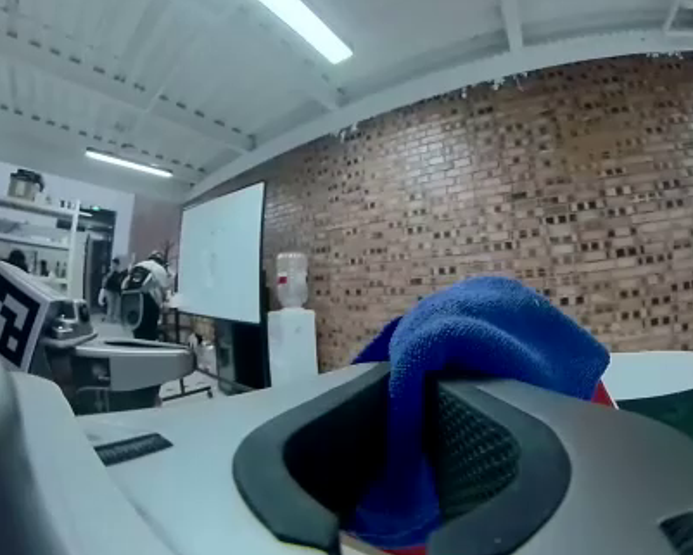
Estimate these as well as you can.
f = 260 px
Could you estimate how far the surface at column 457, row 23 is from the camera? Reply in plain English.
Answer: The estimated depth of the surface at column 457, row 23 from the camera is 1.36 m.
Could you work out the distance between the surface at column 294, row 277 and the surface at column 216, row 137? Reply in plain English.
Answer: A straight line from the surface at column 294, row 277 to the surface at column 216, row 137 would be 2.41 m long.
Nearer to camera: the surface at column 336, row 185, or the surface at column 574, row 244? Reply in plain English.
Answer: Of the surface at column 574, row 244 and the surface at column 336, row 185, the one nearer the lens is the surface at column 574, row 244.
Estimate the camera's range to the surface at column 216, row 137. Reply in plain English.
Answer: The surface at column 216, row 137 appears at a camera distance of 3.16 m.
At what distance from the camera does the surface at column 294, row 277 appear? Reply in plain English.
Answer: Measured from the camera, the surface at column 294, row 277 is 2.31 m away.
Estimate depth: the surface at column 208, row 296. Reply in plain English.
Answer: From where the picture was taken, the surface at column 208, row 296 is about 2.07 m away.
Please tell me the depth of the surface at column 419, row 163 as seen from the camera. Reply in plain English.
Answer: The depth of the surface at column 419, row 163 is 1.86 m.
